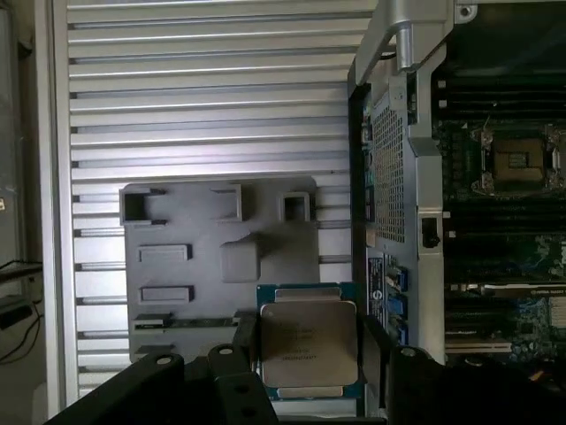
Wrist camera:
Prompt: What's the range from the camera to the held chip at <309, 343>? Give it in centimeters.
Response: 13.7 centimeters from the camera.

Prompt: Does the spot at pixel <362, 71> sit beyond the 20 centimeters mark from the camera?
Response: yes

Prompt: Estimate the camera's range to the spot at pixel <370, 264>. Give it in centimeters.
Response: About 37.4 centimeters.

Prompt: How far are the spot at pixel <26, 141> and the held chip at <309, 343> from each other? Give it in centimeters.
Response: Best guess: 142.2 centimeters.

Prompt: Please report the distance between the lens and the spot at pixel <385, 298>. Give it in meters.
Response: The camera is 0.367 meters from the spot at pixel <385, 298>.

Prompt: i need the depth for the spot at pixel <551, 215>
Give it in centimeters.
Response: Depth: 36.9 centimeters.

